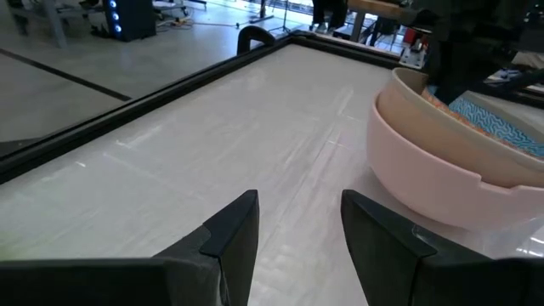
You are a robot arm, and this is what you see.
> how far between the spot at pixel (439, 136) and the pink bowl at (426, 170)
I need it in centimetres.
It comes to 2.8 centimetres.
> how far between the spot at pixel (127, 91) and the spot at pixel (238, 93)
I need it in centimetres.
It comes to 198.4 centimetres.
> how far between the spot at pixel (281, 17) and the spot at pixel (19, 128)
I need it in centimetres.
It comes to 402.2 centimetres.
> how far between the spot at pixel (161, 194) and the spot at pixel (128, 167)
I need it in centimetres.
It comes to 5.6 centimetres.
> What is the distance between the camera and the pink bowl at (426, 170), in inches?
Roughly 8.3 inches from the viewpoint.
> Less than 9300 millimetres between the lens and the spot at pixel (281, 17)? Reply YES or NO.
YES
